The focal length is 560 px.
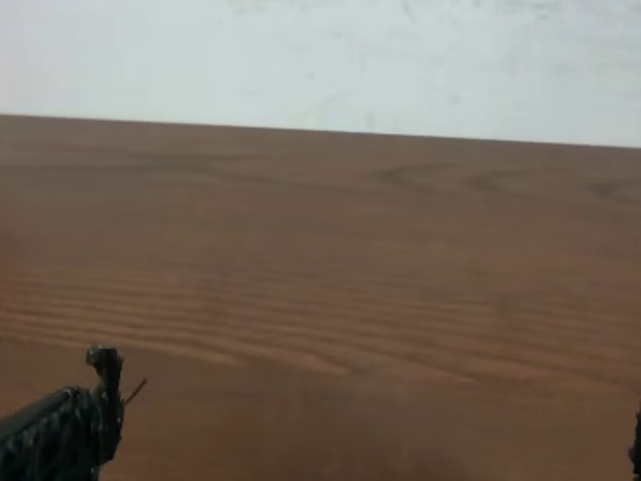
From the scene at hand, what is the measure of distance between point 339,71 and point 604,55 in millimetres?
269

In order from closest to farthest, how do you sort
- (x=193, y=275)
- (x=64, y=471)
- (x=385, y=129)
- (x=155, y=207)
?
(x=64, y=471), (x=193, y=275), (x=155, y=207), (x=385, y=129)

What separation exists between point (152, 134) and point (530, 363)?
472mm

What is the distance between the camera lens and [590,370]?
318mm

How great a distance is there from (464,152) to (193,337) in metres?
0.349

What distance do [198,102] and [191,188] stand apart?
157 mm

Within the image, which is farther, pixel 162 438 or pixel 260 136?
pixel 260 136

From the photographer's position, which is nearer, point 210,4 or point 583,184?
point 583,184

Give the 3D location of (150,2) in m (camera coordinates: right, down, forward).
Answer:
(-0.174, -0.246, 0.585)

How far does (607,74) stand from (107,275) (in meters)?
0.496

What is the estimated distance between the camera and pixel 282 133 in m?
0.625

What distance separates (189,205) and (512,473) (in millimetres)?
341

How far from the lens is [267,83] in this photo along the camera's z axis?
609mm

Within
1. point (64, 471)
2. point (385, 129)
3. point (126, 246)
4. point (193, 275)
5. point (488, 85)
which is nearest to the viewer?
point (64, 471)

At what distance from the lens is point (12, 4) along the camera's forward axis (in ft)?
2.014

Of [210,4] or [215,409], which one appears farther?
[210,4]

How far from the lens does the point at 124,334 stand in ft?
1.191

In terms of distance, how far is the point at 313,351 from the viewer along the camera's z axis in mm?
342

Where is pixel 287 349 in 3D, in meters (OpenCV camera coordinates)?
(-0.019, 0.066, 0.344)

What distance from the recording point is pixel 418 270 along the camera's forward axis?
1.331 feet

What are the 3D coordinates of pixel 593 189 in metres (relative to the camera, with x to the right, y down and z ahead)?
(0.255, -0.047, 0.496)

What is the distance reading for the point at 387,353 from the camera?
1.111 ft

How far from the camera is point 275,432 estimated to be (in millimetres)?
295
